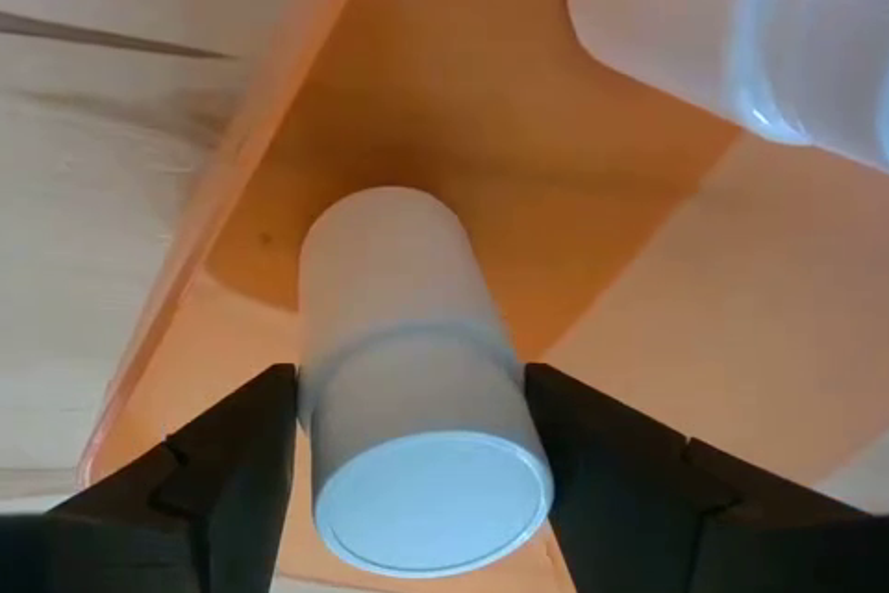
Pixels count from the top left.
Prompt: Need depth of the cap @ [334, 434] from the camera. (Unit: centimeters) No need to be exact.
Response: approx. 9 centimeters

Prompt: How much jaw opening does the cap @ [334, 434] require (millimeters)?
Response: approx. 33 millimeters

